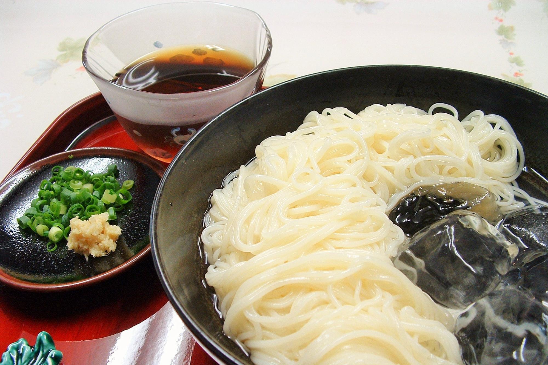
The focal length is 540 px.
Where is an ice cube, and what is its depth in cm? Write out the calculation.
Pixel: (456, 258)
Endpoints: (397, 267), (516, 250)
Apparent span = √((516 - 397)² + (267 - 250)²) = 120 px
Real span ≈ 4.2 cm
Distance from the camera = focal length × real span / apparent span = 540 × 4.2 / 120 = 18.9 cm
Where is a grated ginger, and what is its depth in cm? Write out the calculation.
Pixel: (93, 235)
Endpoints: (68, 238), (121, 232)
Apparent span = √((121 - 68)² + (238 - 232)²) = 53 px
Real span ≈ 2.3 cm
Distance from the camera = focal length × real span / apparent span = 540 × 2.3 / 53 = 23.4 cm
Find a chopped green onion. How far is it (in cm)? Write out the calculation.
Pixel: (73, 201)
Endpoints: (18, 224), (132, 180)
Apparent span = √((132 - 18)² + (224 - 180)²) = 122 px
Real span ≈ 5.6 cm
Distance from the camera = focal length × real span / apparent span = 540 × 5.6 / 122 = 24.8 cm
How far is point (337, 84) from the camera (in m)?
0.25
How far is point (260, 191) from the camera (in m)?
0.22
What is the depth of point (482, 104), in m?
0.25
